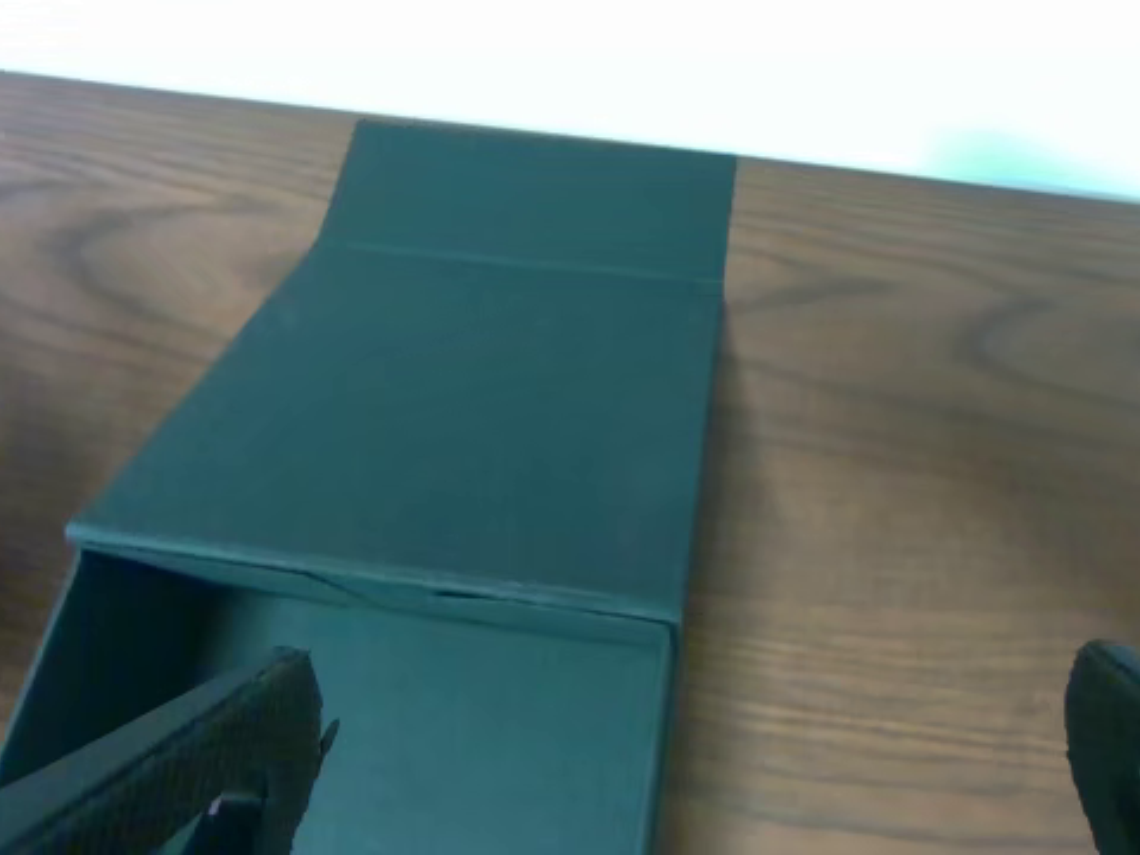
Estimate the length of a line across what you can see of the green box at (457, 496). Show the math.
Real span ≈ 19.8 cm
Edge pixels: (138, 454), (692, 527)
Span in pixels = √((692 − 138)² + (527 − 454)²) = 559 px
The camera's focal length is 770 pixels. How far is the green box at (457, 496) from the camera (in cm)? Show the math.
Distance = focal length × real span / span in pixels = 770 × 19.8 / 559 = 27.3 cm
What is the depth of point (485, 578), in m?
0.246
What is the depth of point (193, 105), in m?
0.410
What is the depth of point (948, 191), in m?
0.390
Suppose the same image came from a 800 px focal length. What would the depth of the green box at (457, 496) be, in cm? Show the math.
Distance = focal length × real span / span in pixels = 800 × 19.8 / 559 = 28.3 cm
